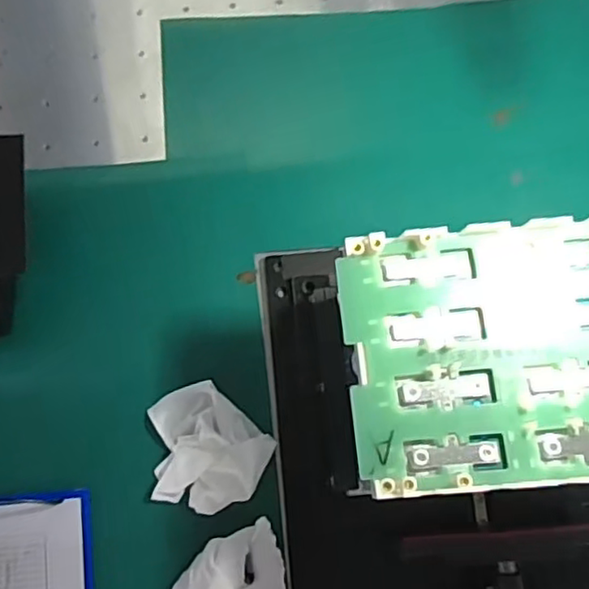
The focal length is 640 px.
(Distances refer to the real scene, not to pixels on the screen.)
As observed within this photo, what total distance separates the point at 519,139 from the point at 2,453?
60.6 centimetres

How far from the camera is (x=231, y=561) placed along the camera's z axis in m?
0.486

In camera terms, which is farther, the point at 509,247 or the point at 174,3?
the point at 174,3

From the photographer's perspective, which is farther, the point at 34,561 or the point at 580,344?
the point at 34,561

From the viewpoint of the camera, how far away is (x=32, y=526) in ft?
1.736

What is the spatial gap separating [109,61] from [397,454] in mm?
514

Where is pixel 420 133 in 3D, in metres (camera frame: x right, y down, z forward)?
(0.134, -0.171, 0.711)

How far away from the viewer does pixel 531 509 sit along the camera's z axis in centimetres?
55.7

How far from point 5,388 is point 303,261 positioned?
0.299 meters

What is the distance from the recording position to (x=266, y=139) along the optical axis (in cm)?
68.5

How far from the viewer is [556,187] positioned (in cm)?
69.3

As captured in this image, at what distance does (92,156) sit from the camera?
2.119 feet

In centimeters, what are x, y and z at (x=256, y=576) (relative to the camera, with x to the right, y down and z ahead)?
(-3.0, 22.3, 49.1)

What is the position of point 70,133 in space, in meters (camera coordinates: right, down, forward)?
(-0.231, -0.165, 0.655)

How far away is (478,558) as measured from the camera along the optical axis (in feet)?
1.763

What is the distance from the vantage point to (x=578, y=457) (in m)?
0.415

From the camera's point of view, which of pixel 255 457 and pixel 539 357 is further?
pixel 255 457

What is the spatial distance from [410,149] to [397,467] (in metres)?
0.407

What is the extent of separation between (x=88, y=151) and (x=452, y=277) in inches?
15.70

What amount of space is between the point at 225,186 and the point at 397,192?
0.185 metres

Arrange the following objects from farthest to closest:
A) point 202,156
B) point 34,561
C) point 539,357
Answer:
1. point 202,156
2. point 34,561
3. point 539,357

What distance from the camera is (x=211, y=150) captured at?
663 millimetres

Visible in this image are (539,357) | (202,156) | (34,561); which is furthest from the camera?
(202,156)
